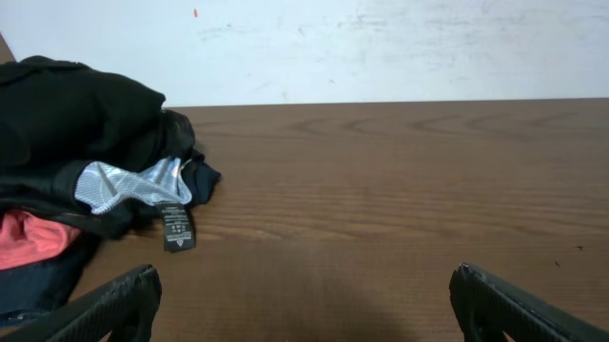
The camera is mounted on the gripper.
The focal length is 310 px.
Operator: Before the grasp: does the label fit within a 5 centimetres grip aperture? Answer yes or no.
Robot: Yes
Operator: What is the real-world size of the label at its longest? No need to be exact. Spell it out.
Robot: Five centimetres
